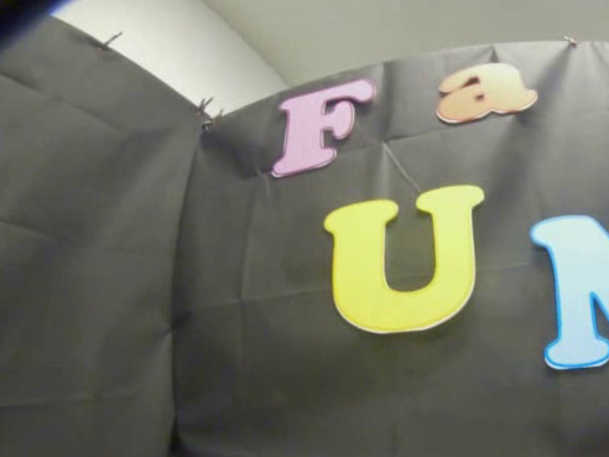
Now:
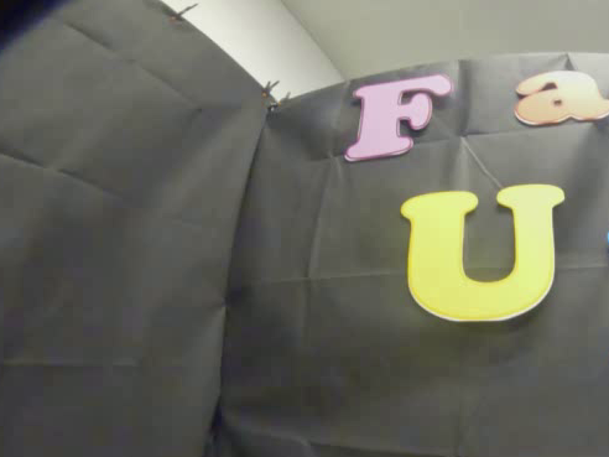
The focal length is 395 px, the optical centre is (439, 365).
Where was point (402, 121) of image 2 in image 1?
[326, 132]
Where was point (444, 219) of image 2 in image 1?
[366, 230]
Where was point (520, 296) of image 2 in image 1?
[442, 303]
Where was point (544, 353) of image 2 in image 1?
[469, 360]
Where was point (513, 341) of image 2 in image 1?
[440, 348]
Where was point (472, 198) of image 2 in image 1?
[392, 206]
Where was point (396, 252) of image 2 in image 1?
[321, 267]
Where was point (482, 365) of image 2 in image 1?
[409, 376]
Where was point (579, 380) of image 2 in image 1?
[509, 384]
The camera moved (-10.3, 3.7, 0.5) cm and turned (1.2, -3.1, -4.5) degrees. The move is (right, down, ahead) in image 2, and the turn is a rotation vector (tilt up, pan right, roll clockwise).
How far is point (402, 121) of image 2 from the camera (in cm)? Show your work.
Same point in image 1: (326, 132)
Lens distortion: too large to triangulate
Depth: about 89.2 cm
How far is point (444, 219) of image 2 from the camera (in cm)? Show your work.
Same point in image 1: (366, 230)
Lens distortion: too large to triangulate
Depth: about 79.8 cm
